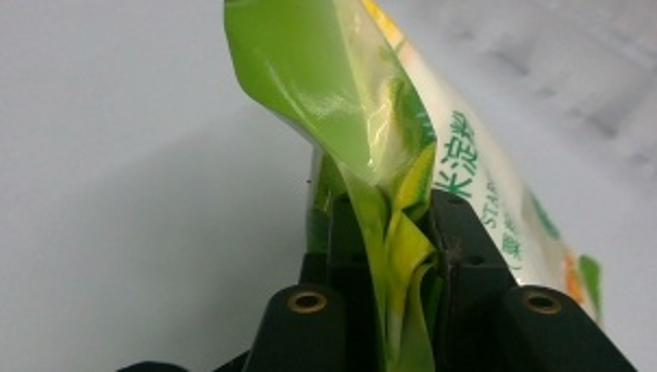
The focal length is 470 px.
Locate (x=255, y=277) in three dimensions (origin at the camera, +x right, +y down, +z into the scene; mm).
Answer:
(-34, 42, 219)

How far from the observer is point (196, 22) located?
0.337m

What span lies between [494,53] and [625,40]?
5.09 inches

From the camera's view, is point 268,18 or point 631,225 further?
point 631,225

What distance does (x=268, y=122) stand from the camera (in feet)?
0.927

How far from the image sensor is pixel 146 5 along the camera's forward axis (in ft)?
1.128

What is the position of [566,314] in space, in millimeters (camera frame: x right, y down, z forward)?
(35, 19, 66)

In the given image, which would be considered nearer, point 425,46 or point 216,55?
point 216,55

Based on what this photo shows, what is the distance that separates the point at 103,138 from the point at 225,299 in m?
0.119

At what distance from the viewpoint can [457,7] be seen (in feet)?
1.166

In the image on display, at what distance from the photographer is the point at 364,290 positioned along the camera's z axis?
8.1 centimetres

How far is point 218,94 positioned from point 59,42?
0.358ft

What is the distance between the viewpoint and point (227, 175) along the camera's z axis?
25.5 centimetres

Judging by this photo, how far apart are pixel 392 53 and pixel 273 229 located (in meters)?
0.139

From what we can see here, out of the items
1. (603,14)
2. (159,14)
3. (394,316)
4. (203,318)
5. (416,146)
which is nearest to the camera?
(394,316)

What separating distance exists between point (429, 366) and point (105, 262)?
0.184 m

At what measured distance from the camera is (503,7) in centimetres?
32.2

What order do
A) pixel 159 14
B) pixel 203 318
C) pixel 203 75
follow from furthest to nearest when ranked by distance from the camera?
pixel 159 14 → pixel 203 75 → pixel 203 318

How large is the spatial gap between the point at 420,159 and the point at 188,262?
0.153 metres

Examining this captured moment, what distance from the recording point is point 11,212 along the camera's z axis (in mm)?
229

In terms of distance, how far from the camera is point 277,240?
232 mm

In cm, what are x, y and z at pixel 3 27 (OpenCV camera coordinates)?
(-20.5, -10.0, 31.3)
